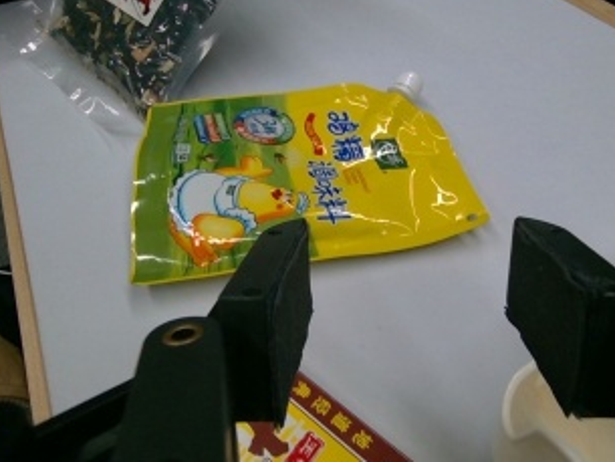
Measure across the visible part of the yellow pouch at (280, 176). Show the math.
Real size: about 20.2 cm
Endpoints: (133, 196), (454, 153)
Apparent size = sqrt((454 - 133)^2 + (196 - 153)^2) = 324 px
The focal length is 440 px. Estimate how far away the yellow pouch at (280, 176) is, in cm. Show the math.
Depth = focal length * real size / apparent size = 440 * 20.2 / 324 = 27.4 cm
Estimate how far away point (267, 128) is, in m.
0.303
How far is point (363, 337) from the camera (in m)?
0.228
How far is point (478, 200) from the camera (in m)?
0.270
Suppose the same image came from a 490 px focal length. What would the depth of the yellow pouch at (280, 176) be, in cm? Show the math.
Depth = focal length * real size / apparent size = 490 * 20.2 / 324 = 30.5 cm
